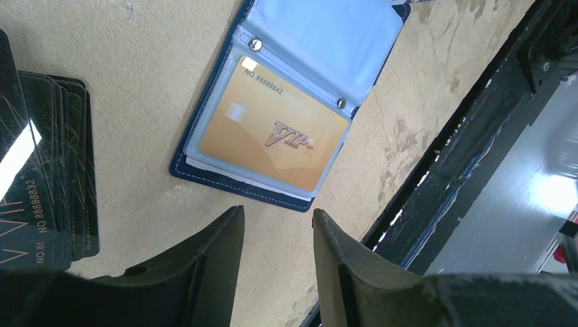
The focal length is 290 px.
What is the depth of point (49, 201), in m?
0.123
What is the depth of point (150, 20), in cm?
12.9
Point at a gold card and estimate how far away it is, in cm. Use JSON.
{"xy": [273, 133], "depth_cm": 16.9}
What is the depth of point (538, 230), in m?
0.518
